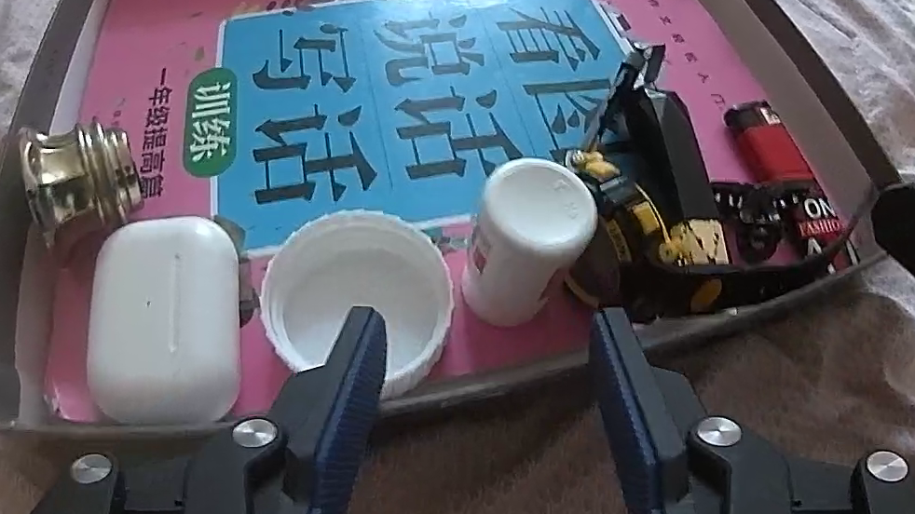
**Question:** Going straight to the white lid from the brass fitting, does the wrist move toward the image's left or right side?
a. left
b. right
**Answer:** b. right

**Question:** Someone meant to say 'the right one' of the white lid and the white pill bottle at (525, 237), as the camera sees them, but said 'the left one' by mistake. Which did they intend, the white pill bottle at (525, 237) or the white lid?
a. the white pill bottle
b. the white lid
**Answer:** a. the white pill bottle

**Question:** If a sideways scanning beam hits the red lighter after the white pill bottle at (525, 237), is it travelling toward the left or right?
a. right
b. left
**Answer:** a. right

**Question:** If the rule is 'grab the red lighter unless it is farther from the camera than the brass fitting', should the red lighter be grabbed?
a. yes
b. no
**Answer:** b. no

**Question:** With scissors working up from the picture's bottom, which of the white pill bottle at (525, 237) or the red lighter do they reach first?
a. the red lighter
b. the white pill bottle
**Answer:** b. the white pill bottle

**Question:** Which of the brass fitting or the white lid survives longer if the picture is cropped downward from its top?
a. the white lid
b. the brass fitting
**Answer:** a. the white lid

